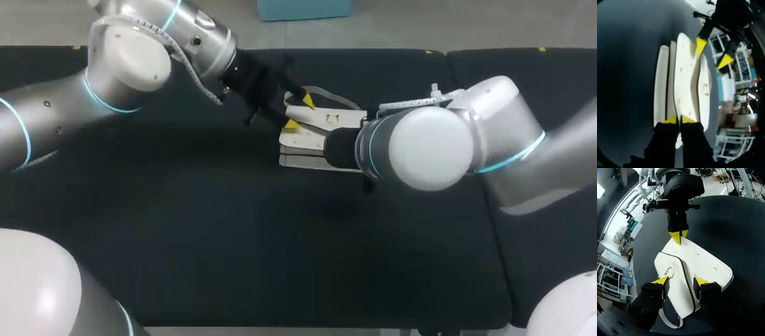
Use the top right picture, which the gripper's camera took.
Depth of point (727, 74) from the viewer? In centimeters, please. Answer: about 242.3 cm
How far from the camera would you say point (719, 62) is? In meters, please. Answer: about 0.136 m
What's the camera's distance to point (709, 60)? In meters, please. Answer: about 0.382 m
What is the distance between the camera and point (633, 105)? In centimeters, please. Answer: about 10.0 cm
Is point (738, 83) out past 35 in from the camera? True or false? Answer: true
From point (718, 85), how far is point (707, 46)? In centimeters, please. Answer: about 135.7 cm
